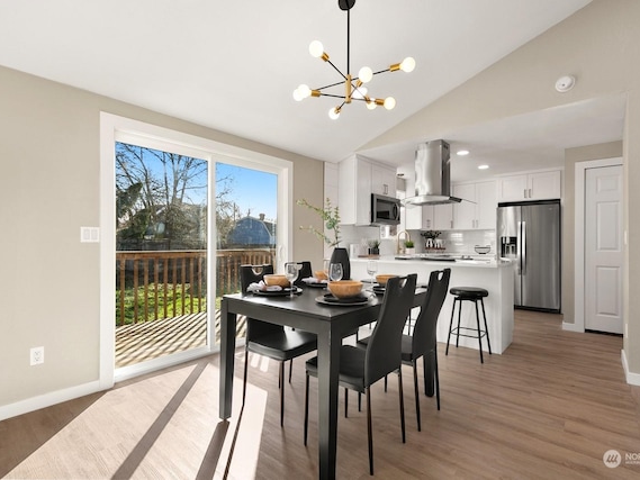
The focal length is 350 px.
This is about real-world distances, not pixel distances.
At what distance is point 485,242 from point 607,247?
7.51 ft

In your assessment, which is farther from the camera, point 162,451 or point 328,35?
point 328,35

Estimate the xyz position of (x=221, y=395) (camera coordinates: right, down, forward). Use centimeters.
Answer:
(-62, 97, 221)

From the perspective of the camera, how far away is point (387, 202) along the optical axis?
202 inches

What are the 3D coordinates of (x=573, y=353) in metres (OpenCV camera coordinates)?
(2.57, 1.15, 3.44)

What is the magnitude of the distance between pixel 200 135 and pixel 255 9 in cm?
135

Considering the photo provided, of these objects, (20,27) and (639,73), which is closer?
(20,27)

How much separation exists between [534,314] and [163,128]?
5.56 metres

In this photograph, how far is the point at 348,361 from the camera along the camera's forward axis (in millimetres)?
1972

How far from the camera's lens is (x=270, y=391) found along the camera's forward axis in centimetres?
263

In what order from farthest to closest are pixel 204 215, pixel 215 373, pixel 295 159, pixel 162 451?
pixel 295 159 → pixel 204 215 → pixel 215 373 → pixel 162 451

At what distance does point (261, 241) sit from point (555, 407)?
309 cm

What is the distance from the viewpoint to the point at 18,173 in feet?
7.76

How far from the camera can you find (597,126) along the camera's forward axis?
3437 millimetres

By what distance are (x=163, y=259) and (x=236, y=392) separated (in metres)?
1.44

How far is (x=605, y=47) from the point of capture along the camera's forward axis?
276 cm

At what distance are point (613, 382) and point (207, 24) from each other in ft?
13.3

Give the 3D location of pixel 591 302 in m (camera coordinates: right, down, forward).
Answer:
(3.36, 0.78, 4.21)

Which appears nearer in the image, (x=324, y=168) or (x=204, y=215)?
(x=204, y=215)

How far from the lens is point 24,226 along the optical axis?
2.38 metres

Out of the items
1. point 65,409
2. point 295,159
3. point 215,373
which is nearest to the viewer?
point 65,409

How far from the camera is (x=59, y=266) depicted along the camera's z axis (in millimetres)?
2533

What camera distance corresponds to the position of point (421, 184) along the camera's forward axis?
13.7 feet
